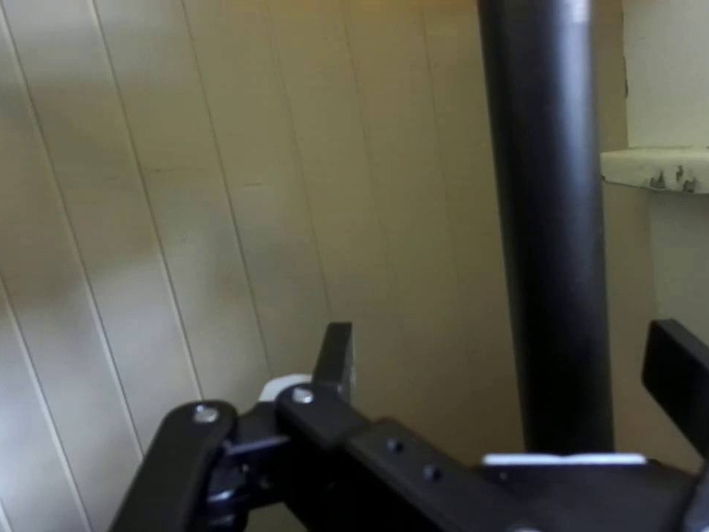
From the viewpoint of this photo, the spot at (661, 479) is 3.5 inches away.
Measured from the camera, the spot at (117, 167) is 22.8 inches away.
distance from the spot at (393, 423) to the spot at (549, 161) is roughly 3.7 inches
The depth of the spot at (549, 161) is 6.0 inches.
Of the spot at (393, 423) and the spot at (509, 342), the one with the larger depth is the spot at (509, 342).
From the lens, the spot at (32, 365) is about 24.3 inches away.
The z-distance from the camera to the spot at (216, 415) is 4.3 inches.
